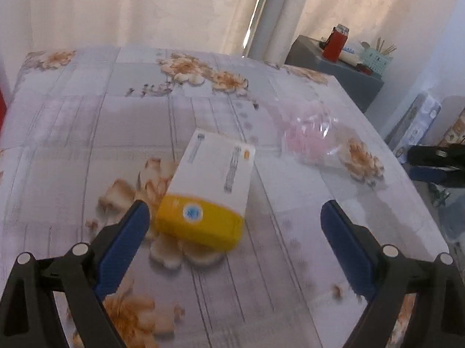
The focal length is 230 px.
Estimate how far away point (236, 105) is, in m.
0.348
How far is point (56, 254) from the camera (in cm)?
13.4
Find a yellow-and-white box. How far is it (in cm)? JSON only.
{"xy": [202, 207], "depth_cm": 18.1}
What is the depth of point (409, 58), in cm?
100.8
